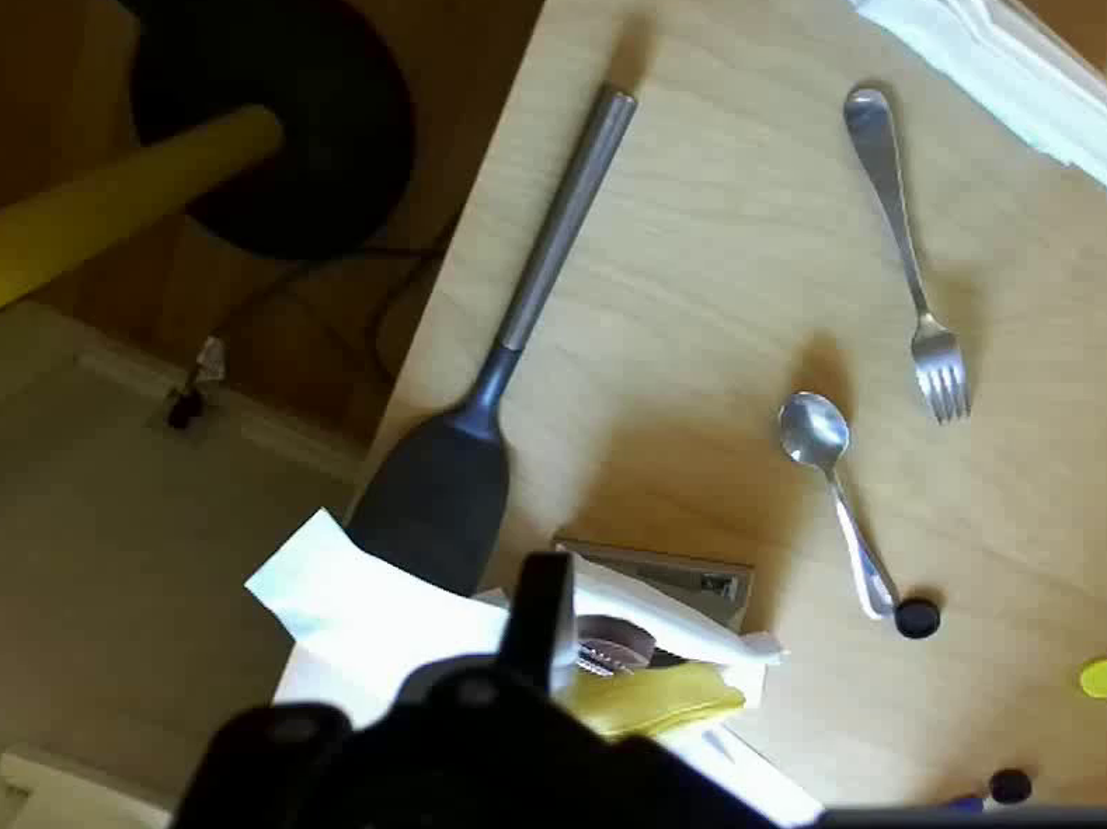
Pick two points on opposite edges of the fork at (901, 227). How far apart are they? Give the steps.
Real span ≈ 20.4 cm
Opposite edges: (862, 87), (954, 419)
Span in the image = √((954 - 862)² + (419 - 87)²) = 345 px
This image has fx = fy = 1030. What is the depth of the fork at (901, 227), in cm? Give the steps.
Distance = focal length × real span / span in the image = 1030 × 20.4 / 345 = 60.9 cm
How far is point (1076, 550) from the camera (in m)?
0.68
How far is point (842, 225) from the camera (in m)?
0.59
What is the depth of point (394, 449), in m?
0.66
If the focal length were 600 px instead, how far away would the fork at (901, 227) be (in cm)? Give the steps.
Distance = focal length × real span / span in the image = 600 × 20.4 / 345 = 35.5 cm
